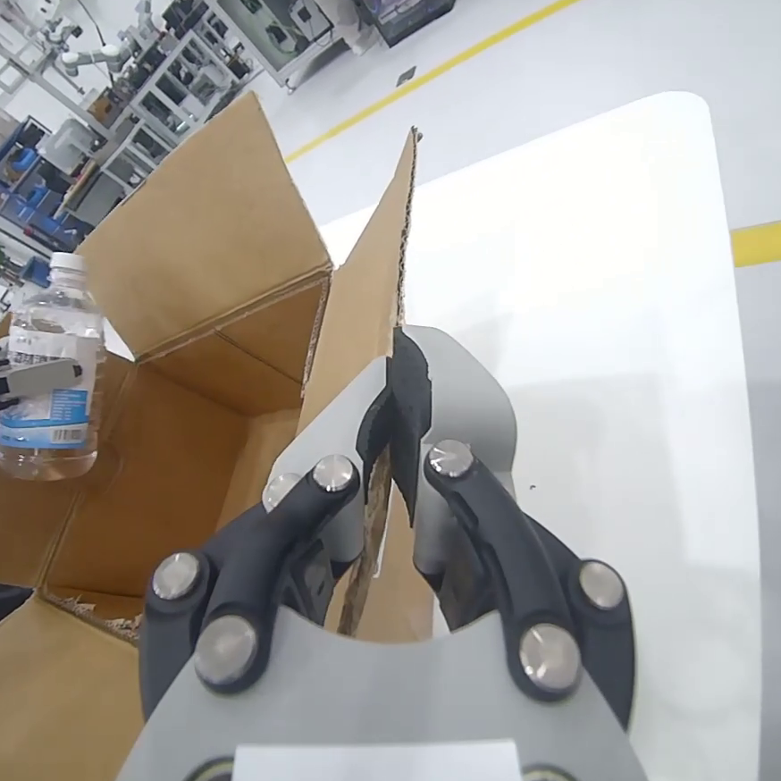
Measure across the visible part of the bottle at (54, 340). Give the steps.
True span ≈ 18.1 cm
Edge pixels: (44, 479), (61, 253)
Span in pixels = sqrt((61 - 44)^2 + (479 - 253)^2) = 227 px
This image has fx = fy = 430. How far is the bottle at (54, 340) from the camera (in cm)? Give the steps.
Distance from the camera = focal length * true span / span in pixels = 430 * 18.1 / 227 = 34.3 cm
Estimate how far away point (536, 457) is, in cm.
31.0
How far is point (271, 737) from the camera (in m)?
0.052
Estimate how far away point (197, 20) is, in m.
4.322
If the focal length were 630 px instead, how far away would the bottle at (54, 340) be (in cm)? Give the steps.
Distance from the camera = focal length * true span / span in pixels = 630 * 18.1 / 227 = 50.2 cm
